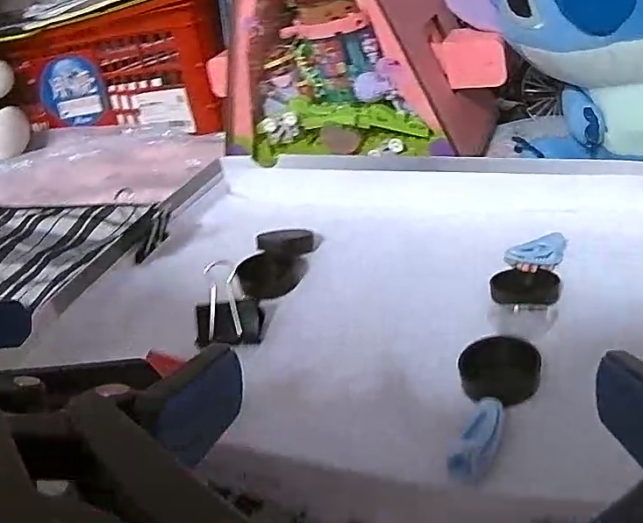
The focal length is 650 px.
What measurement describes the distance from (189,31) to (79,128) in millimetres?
185

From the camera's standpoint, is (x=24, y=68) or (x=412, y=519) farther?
(x=24, y=68)

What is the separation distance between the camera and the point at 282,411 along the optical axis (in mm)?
273

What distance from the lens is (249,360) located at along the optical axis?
305 mm

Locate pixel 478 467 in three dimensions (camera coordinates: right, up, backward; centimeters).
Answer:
(5.3, -7.4, -21.9)

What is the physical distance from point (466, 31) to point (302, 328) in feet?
0.753

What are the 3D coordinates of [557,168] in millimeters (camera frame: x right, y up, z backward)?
(130, 51, -344)

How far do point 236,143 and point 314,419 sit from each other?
10.13 inches

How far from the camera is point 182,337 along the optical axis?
12.88 inches

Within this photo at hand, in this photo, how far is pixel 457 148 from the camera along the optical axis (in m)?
0.395

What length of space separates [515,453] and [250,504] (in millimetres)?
100

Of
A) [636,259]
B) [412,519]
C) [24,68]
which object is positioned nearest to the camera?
[412,519]

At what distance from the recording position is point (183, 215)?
0.416 m

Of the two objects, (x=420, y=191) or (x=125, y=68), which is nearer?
(x=420, y=191)

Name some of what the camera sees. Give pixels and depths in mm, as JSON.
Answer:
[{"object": "black round cap", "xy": [501, 369], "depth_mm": 252}]

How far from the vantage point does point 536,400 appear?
245 millimetres

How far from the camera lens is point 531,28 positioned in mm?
345

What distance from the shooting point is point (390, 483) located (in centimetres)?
19.3
